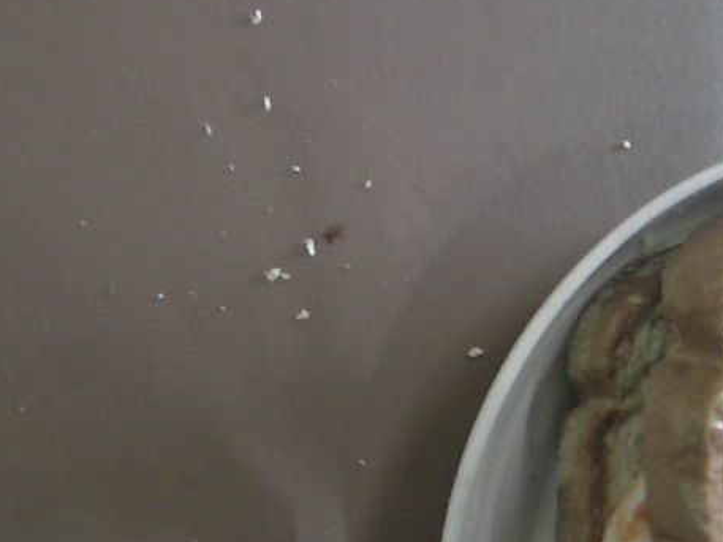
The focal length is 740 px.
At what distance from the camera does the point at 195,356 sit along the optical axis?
6.36 inches

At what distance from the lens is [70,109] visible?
15.4 centimetres

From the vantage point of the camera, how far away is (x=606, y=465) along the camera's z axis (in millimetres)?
148

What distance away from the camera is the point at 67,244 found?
0.155m

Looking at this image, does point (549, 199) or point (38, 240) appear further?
point (549, 199)

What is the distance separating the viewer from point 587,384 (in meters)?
0.158

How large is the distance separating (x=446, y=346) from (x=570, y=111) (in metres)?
0.065

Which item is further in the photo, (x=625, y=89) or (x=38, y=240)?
(x=625, y=89)

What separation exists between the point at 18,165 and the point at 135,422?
59mm

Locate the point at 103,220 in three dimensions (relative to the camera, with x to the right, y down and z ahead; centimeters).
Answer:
(-5.4, -1.1, 15.7)

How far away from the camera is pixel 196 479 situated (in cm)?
16.3

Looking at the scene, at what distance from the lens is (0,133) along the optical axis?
0.498 feet

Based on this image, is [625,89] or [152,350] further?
[625,89]

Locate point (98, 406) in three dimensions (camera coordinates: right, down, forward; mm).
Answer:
(-56, 29, 158)

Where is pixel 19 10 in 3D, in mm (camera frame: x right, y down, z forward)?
(-70, -54, 152)

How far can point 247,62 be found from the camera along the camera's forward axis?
0.529 ft

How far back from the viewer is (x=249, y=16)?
161 mm

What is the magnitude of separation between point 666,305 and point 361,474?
0.077 m

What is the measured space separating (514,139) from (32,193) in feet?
0.354

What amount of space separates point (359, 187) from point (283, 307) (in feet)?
0.106

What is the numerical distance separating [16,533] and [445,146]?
4.93 inches
